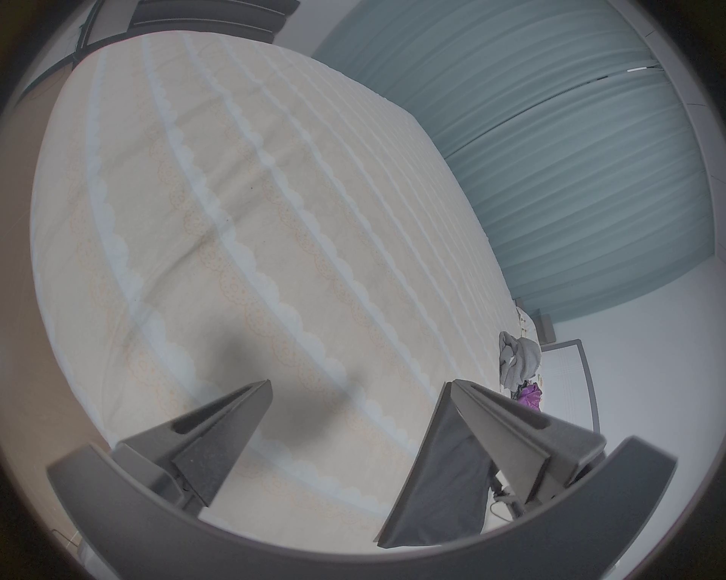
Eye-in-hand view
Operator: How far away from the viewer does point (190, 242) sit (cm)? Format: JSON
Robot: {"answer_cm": 10.4}
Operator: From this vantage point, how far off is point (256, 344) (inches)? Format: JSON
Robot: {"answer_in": 4.7}
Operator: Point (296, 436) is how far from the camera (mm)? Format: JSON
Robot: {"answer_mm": 115}
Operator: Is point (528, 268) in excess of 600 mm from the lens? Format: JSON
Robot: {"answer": true}
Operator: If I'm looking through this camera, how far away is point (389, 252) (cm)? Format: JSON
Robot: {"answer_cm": 25.5}
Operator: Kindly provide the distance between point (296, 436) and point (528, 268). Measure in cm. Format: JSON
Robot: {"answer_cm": 181.6}
